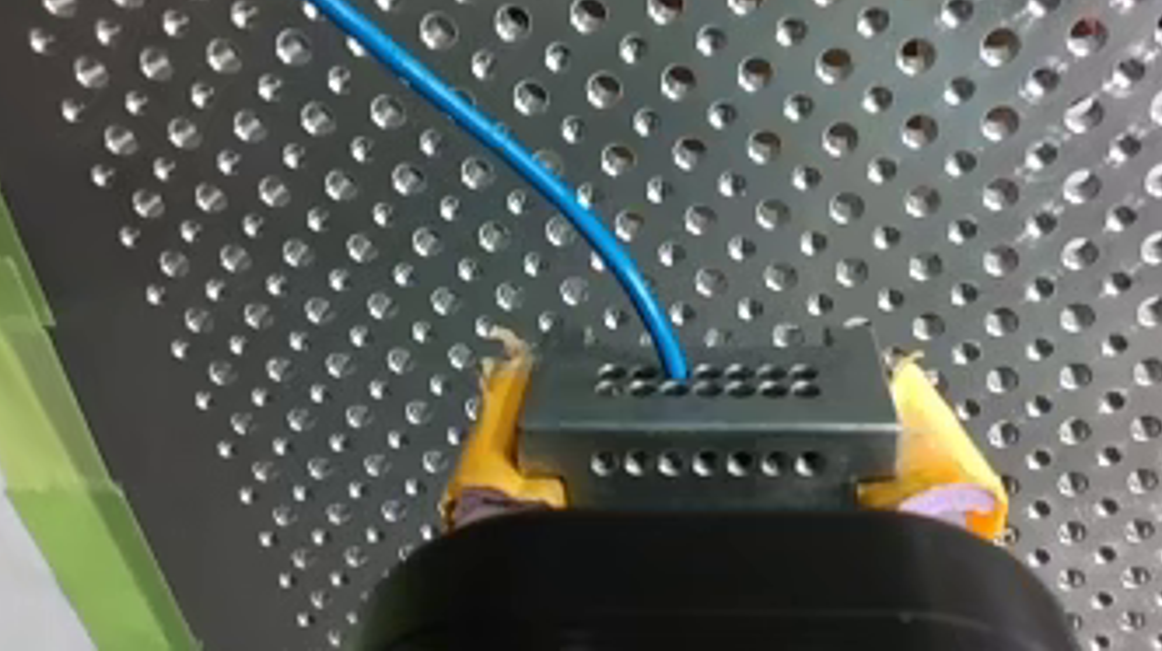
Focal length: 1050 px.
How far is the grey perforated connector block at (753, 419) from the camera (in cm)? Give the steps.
Actual size ~ 4.3 cm
Opposite edges: (522, 426), (896, 416)
Apparent size = sqrt((896 - 522)**2 + (426 - 416)**2) = 374 px
Distance = focal length * actual size / apparent size = 1050 * 4.3 / 374 = 12.1 cm
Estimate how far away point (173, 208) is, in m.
0.308
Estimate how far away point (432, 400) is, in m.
0.334
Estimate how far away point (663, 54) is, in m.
0.269
